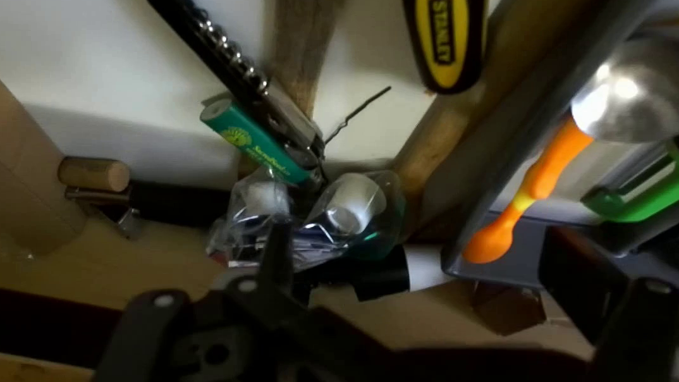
Query: Range to the point at (640, 118)? (in inches) Round it. Digits only.
Result: 6
Query: what depth is the point at (533, 129) at
(in inches) Round it. Digits only.
Result: 6
Query: I need to know: is the point at (546, 14) nearer the camera than the point at (54, 294) is?
Result: yes
Query: Estimate the real-world distance between the point at (28, 220) and the point at (640, 118). (in inches) Round it. Digits only.
Result: 15
Query: Depth to the point at (399, 345), please. (in inches) Round it. Digits only.
Result: 15
Query: i need the depth for the point at (103, 214)
(in inches) Round it. Digits only.
Result: 14
Query: In the actual world, the point at (103, 214) is how far from the point at (54, 294)? (in inches) Round it. Digits only.
Result: 3
Query: i need the depth for the point at (28, 220)
(in inches) Round it. Digits only.
Result: 13
